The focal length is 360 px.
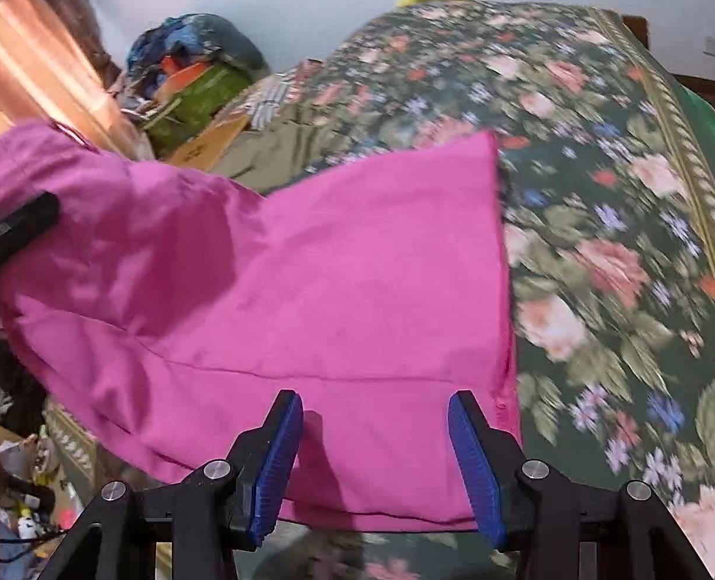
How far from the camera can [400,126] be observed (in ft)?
1.182

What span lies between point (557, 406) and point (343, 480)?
0.090m

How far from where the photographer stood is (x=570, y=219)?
21.7cm

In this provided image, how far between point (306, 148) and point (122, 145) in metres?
1.638

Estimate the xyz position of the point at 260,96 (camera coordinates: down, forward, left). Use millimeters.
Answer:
(-620, 1012, 313)

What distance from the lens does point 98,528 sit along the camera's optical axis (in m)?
0.048

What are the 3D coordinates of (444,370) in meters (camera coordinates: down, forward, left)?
(0.029, 0.128, -0.032)

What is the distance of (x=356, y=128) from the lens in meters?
0.408

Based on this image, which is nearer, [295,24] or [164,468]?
[164,468]

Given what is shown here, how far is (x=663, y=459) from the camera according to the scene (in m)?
0.104

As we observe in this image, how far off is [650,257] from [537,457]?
15.7cm

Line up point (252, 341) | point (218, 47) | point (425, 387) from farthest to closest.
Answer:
point (218, 47)
point (252, 341)
point (425, 387)

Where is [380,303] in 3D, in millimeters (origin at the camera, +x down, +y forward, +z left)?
(6, 153, -10)

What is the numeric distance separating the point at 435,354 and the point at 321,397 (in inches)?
1.80

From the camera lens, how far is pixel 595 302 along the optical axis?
15.6 cm

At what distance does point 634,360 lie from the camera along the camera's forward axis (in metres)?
0.136

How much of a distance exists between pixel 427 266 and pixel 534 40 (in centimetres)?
41.7

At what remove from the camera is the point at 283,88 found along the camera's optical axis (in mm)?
1000

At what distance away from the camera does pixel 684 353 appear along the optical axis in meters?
0.133

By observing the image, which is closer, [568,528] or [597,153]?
[568,528]

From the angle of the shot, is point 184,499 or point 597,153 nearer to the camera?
point 184,499

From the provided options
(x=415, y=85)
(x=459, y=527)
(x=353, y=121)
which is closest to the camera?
(x=459, y=527)

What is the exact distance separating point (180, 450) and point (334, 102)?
588mm
